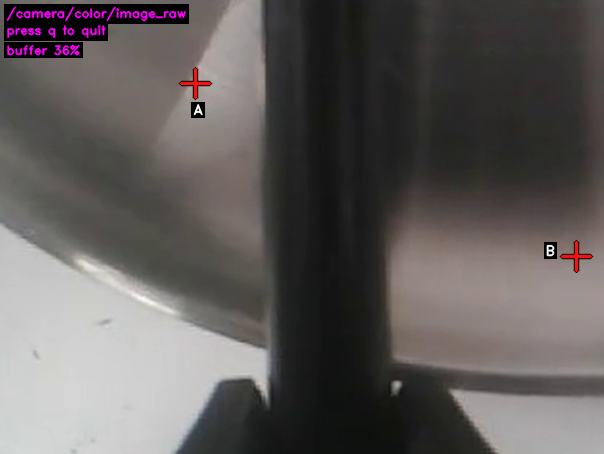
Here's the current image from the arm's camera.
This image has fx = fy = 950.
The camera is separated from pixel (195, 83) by 13.7 centimeters.
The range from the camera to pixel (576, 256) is 13.3 centimeters.
